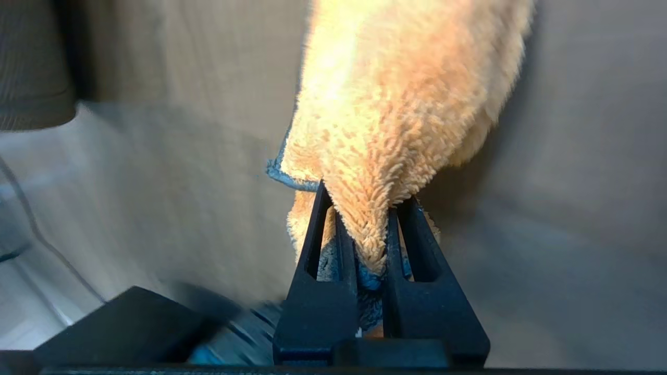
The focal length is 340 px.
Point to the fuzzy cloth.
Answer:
[396, 104]

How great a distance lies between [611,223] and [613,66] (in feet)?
0.202

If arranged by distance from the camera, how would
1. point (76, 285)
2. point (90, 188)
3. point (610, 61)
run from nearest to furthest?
point (610, 61) → point (90, 188) → point (76, 285)

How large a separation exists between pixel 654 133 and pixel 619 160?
0.043ft

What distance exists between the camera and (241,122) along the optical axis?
0.734 ft

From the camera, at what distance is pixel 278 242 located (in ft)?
0.910

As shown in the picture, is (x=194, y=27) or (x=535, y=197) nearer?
(x=535, y=197)

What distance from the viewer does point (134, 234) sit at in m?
0.466

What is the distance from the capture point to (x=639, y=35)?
0.332 feet

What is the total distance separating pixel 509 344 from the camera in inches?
7.66

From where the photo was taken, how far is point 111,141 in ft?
1.139

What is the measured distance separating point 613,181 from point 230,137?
21.5 cm

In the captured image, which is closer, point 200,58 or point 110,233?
point 200,58

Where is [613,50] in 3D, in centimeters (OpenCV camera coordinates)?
(9.0, -4.5, 10.6)

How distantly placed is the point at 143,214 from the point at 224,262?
13.5 cm

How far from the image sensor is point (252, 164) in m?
0.242

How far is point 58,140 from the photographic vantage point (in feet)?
1.441

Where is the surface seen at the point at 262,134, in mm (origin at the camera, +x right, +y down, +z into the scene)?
(-46, -37, 218)

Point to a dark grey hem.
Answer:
[285,178]
